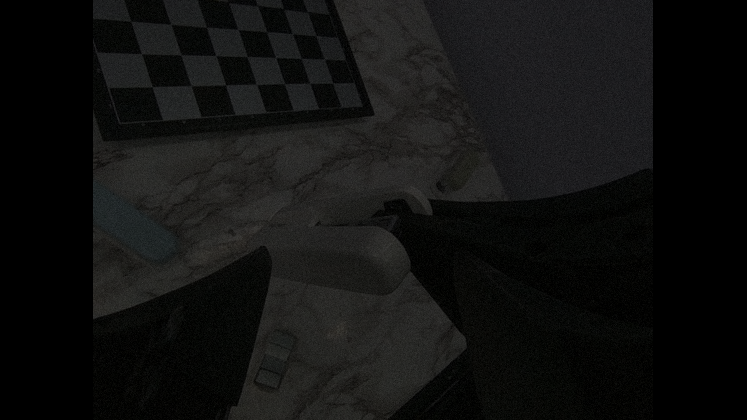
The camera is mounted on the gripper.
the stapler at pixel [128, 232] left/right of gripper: left
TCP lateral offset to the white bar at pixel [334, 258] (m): 0.012 to the left
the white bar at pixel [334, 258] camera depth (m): 0.154
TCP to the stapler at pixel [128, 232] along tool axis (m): 0.084
